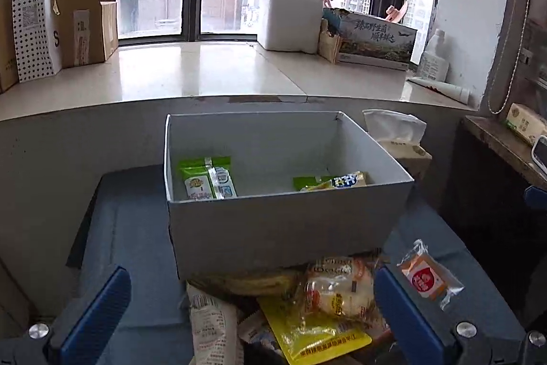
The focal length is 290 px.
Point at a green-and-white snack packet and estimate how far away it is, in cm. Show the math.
Position in the image: (208, 175)
Edges: (183, 181), (230, 176)
Apparent span = √((230 - 183)² + (181 - 176)²) = 47 px
Real span ≈ 6.7 cm
Distance = focal length × real span / apparent span = 290 × 6.7 / 47 = 41.3 cm
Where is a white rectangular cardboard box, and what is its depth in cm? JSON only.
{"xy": [269, 227], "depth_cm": 30.2}
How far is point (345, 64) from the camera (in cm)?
77.4
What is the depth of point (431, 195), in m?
0.779
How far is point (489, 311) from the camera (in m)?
0.293
